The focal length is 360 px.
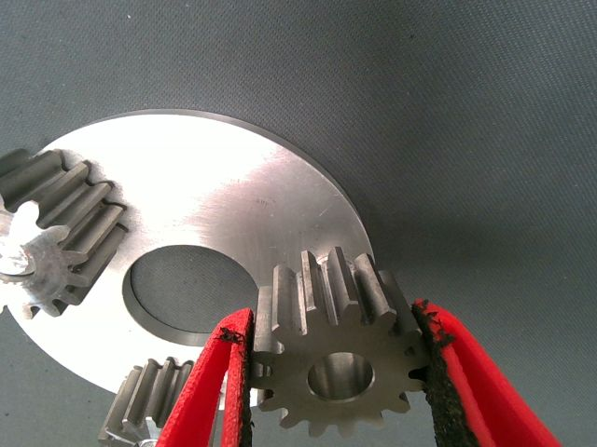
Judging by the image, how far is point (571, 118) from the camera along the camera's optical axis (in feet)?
0.379

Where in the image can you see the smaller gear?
(331,359)

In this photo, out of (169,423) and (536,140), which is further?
(536,140)

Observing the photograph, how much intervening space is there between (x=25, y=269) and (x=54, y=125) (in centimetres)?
4.4

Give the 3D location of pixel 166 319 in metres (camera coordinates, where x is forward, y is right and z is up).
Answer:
(0.145, -0.056, -0.042)

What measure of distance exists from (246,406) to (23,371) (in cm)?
14.3

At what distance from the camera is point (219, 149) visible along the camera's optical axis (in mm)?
108

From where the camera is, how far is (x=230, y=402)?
0.068 m

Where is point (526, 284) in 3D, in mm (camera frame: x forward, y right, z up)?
(143, 90, -27)

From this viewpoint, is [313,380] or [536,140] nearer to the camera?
[313,380]

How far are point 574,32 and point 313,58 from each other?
0.252 feet

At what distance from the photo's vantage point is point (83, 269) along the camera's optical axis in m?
0.095

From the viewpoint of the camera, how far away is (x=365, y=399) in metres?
0.087

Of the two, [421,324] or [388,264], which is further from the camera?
[388,264]

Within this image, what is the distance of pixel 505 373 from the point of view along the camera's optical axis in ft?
0.542

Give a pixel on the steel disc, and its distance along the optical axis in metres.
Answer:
(234, 206), 0.116 metres

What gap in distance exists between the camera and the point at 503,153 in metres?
0.119

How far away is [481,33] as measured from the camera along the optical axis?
0.338 feet

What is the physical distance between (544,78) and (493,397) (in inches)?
3.82
